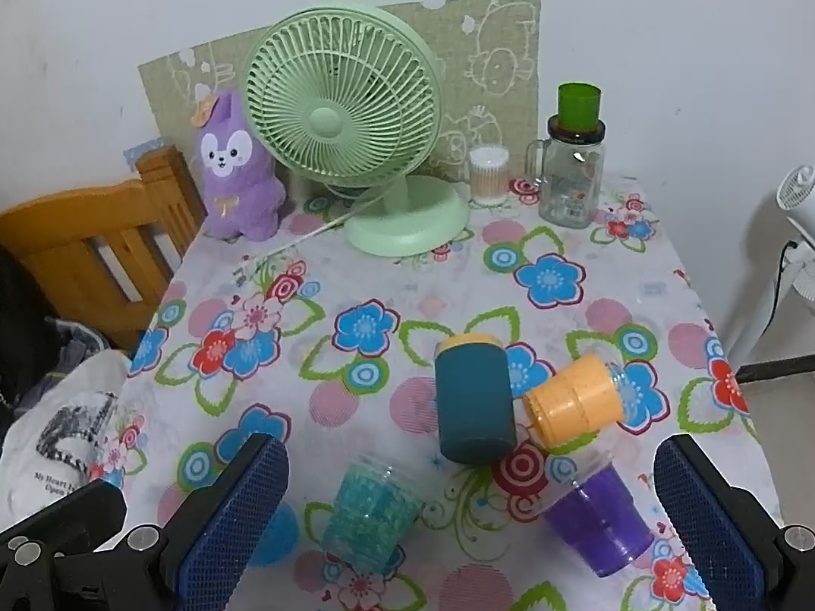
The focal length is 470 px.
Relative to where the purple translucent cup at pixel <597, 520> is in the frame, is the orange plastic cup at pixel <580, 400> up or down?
up
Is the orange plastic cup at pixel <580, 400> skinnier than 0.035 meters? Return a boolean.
false
